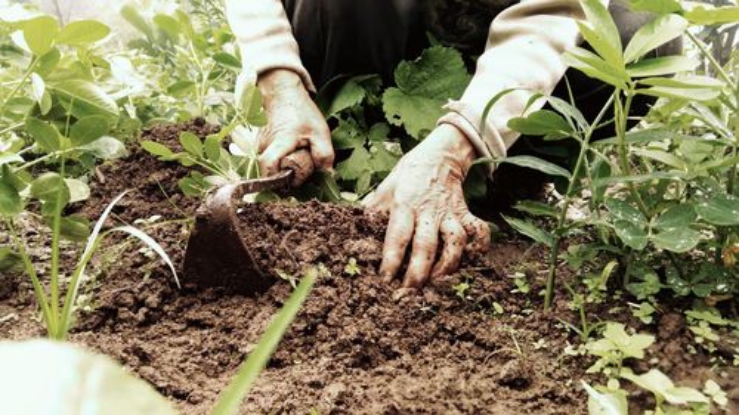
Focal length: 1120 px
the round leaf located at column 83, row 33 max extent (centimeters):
6
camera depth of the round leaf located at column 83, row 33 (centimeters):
122
